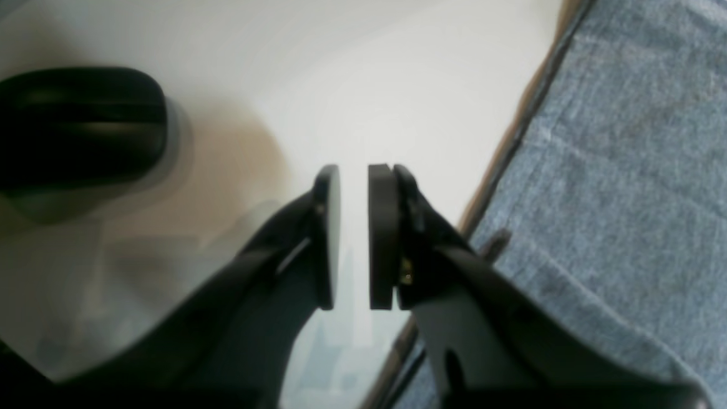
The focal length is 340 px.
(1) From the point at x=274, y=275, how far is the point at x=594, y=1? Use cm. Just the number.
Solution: 23.8
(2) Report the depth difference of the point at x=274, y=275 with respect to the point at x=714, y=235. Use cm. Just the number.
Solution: -10.2
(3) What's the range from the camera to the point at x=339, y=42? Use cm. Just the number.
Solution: 20.1
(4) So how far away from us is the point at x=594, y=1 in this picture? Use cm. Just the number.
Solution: 19.7
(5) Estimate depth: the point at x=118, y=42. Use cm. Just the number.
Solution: 20.6
